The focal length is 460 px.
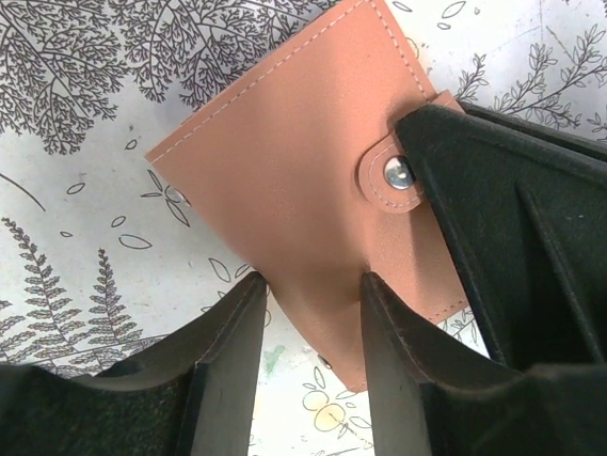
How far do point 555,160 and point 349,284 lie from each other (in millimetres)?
71

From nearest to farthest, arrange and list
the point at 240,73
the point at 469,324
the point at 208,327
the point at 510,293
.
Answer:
the point at 208,327 < the point at 510,293 < the point at 240,73 < the point at 469,324

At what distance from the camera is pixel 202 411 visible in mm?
67

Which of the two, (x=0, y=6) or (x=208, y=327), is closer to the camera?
(x=208, y=327)

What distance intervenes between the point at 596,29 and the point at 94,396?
190 millimetres

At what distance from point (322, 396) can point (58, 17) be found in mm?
151

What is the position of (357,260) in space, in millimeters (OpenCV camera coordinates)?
(17, 10, 146)

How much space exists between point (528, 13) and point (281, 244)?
0.116 meters

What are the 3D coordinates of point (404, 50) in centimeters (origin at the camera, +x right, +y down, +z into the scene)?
(2.8, -4.9, 12.5)

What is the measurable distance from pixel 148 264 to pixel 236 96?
64mm

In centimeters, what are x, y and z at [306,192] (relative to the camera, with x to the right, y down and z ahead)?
(0.1, -1.0, 13.4)

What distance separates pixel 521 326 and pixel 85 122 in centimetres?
13.5

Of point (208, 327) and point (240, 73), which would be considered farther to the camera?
point (240, 73)

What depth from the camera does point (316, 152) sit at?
130 millimetres

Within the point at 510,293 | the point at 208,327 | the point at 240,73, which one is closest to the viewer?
the point at 208,327

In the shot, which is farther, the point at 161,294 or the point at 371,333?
the point at 161,294

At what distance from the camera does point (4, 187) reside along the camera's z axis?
138mm

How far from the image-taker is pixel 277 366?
0.168 meters

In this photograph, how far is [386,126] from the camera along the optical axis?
131 millimetres

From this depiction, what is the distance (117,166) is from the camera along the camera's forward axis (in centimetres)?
14.2

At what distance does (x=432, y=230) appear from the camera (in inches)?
5.76

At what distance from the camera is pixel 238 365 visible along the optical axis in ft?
0.316

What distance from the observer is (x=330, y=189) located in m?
0.134
